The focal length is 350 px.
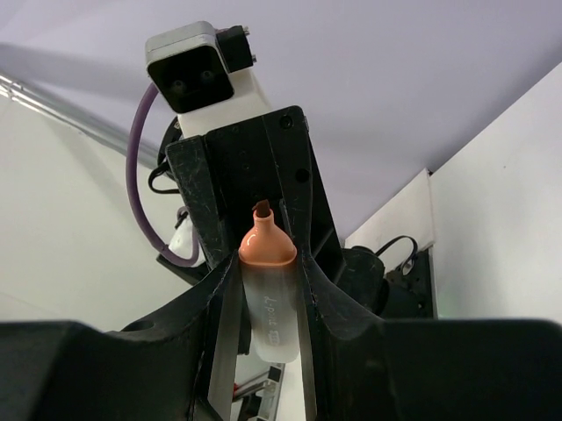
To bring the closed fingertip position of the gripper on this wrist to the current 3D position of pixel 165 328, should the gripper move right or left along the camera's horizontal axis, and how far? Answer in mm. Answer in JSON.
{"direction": "left", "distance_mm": 19}

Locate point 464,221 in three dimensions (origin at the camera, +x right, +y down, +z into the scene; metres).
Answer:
(0.251, 0.012, 0.475)

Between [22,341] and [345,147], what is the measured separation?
665mm

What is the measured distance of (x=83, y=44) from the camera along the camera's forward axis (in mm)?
618

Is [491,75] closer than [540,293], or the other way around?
[540,293]

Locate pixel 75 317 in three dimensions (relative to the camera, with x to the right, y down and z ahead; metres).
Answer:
(-0.832, 0.417, 1.378)

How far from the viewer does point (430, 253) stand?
1.687ft

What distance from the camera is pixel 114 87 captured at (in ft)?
2.200

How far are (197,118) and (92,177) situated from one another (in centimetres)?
80.5

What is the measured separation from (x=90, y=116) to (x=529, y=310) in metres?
0.825

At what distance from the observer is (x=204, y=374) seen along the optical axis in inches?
2.90

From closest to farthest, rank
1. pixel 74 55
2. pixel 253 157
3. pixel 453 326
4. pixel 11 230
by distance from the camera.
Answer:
pixel 453 326, pixel 253 157, pixel 74 55, pixel 11 230

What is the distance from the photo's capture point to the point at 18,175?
927mm

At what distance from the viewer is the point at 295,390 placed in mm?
707

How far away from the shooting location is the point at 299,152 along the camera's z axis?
189 mm

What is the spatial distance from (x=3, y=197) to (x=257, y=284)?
3.846 feet

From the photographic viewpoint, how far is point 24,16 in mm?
611

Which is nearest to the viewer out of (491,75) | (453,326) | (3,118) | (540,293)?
(453,326)

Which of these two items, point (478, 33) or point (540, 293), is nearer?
point (540, 293)

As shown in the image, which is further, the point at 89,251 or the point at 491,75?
the point at 89,251

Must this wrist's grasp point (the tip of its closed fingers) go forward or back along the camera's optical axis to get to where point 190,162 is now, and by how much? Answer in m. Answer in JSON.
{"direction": "forward", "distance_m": 0.047}

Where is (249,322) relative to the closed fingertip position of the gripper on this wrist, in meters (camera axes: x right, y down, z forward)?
(-0.010, 0.032, 0.013)

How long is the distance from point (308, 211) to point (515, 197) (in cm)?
35.3

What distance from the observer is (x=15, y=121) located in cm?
80.5

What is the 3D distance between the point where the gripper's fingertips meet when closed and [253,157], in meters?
0.078

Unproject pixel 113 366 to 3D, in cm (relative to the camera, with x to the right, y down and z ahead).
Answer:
(-2.0, 1.8, 4.1)

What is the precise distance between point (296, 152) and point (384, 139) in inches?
19.14
